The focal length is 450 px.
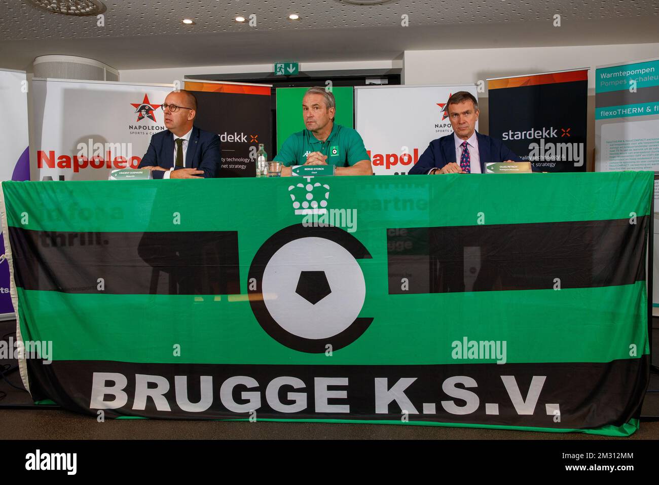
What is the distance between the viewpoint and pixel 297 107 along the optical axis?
5012mm

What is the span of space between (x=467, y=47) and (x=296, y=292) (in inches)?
185

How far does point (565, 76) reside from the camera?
4.38m

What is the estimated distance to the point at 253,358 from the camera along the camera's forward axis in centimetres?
192

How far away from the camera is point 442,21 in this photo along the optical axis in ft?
14.6

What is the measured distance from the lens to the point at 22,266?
203 cm

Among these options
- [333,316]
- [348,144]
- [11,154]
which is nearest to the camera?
[333,316]

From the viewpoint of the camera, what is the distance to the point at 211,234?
1944 mm

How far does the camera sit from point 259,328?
1.92 metres

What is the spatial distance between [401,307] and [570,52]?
5012 mm

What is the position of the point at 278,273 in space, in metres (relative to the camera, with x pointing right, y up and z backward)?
(-0.22, -0.13, -1.93)

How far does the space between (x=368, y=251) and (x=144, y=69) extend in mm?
5403

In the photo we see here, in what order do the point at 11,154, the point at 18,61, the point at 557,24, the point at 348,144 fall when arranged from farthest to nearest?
1. the point at 18,61
2. the point at 557,24
3. the point at 11,154
4. the point at 348,144

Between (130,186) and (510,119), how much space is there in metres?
3.85

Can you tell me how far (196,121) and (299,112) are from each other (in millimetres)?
1115

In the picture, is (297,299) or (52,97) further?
(52,97)

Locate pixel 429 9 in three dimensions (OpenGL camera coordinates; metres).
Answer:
(0.91, 2.11, -4.14)

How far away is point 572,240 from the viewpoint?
1.85 m

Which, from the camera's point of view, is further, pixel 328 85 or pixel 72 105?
pixel 328 85

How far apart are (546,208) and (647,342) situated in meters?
0.67

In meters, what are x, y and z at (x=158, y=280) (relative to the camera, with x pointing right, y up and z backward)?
(-0.73, -0.16, -1.95)

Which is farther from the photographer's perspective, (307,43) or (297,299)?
(307,43)

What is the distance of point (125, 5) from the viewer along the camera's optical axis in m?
3.94
